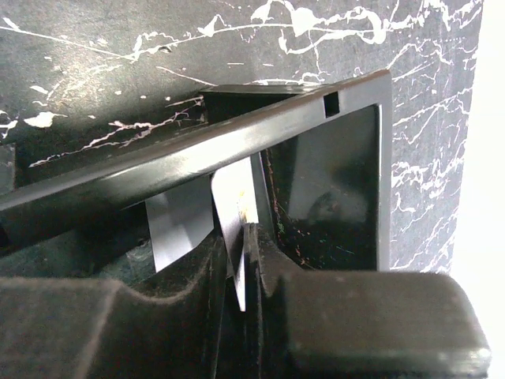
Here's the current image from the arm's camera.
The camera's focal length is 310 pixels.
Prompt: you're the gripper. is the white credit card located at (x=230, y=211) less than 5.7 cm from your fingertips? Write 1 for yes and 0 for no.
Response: 1

